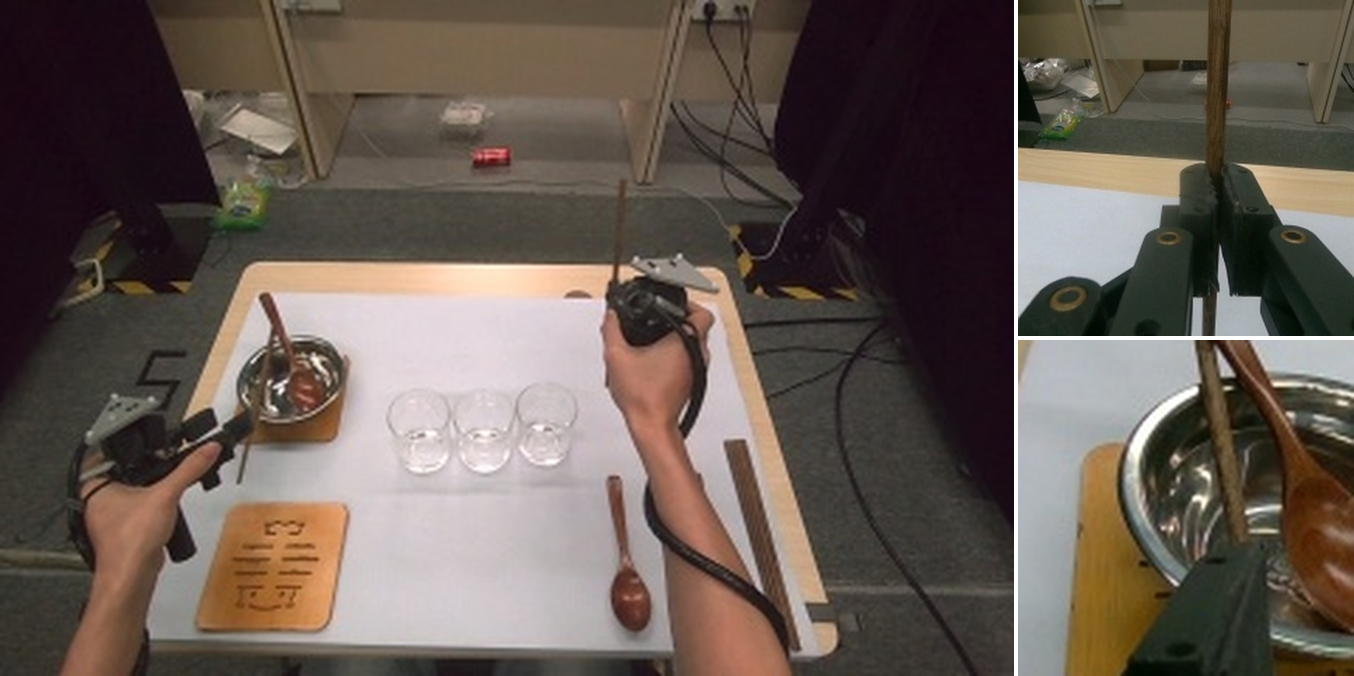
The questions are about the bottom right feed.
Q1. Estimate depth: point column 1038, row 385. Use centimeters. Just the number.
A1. 33.9

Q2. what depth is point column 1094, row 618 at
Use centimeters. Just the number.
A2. 24.4

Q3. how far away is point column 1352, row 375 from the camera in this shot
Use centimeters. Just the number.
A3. 37.7

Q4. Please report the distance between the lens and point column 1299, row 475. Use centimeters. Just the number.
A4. 25.4

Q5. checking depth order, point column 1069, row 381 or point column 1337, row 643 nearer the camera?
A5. point column 1337, row 643

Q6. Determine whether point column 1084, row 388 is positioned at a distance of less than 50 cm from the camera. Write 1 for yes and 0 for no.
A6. 1

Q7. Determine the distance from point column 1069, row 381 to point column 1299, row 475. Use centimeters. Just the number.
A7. 13.8

